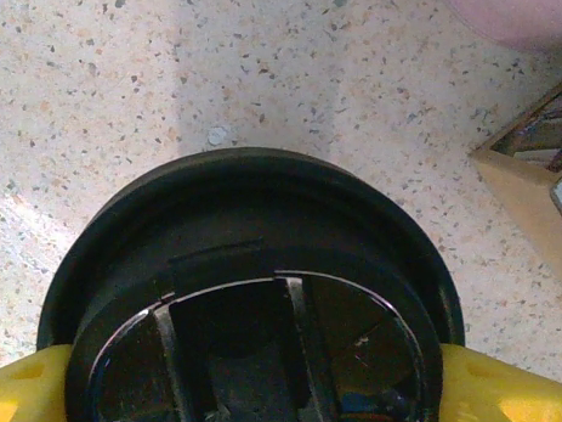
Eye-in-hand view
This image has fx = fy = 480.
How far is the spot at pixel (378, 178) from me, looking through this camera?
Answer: Approximately 0.204 m.
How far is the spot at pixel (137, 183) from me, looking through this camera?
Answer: Approximately 0.089 m.
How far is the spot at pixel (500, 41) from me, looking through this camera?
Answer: Approximately 0.189 m.
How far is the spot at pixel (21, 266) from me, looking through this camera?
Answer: Approximately 0.205 m.
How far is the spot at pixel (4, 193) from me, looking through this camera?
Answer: Approximately 0.196 m.
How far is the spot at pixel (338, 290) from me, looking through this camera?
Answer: Approximately 0.079 m.
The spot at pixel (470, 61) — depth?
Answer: Around 0.194 m.
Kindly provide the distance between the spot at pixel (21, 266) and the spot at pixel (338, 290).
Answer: Around 0.178 m.
